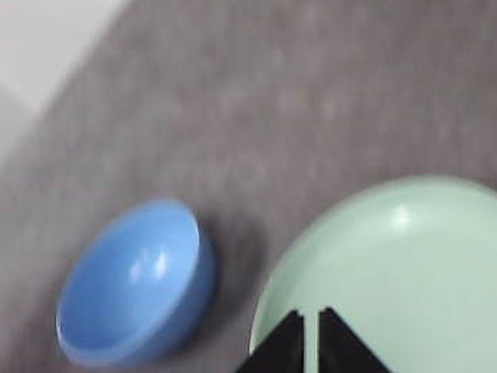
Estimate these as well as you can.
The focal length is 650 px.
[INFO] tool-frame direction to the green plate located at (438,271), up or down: down
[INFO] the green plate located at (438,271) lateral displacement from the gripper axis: 8.4 cm right
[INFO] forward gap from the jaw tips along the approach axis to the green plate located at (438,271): 26.5 cm
